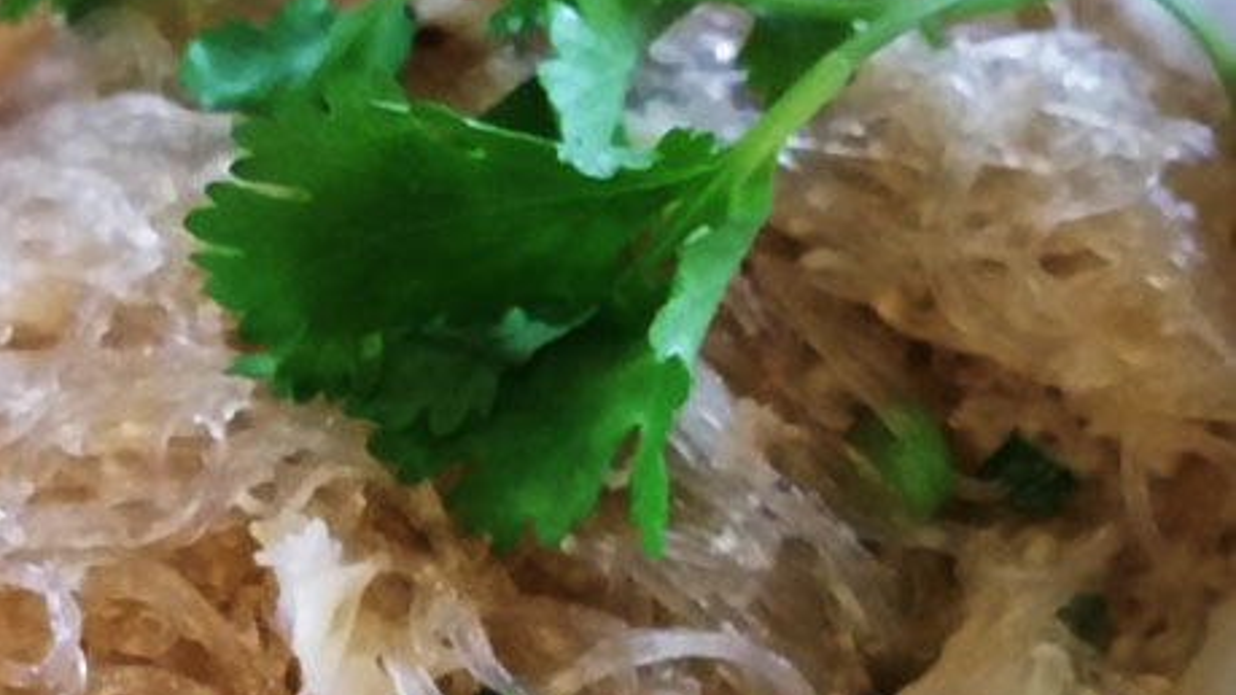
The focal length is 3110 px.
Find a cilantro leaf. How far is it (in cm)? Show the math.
Pixel: (402, 233)
Edges: (197, 238), (655, 195)
Size in pixels = sqrt((655 - 197)**2 + (238 - 195)**2) = 460 px
Actual size ~ 3.4 cm
Distance from the camera = focal length * actual size / size in pixels = 3110 * 3.4 / 460 = 23.0 cm
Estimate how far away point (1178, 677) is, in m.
0.251
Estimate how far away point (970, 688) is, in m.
0.249
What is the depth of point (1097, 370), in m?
0.253
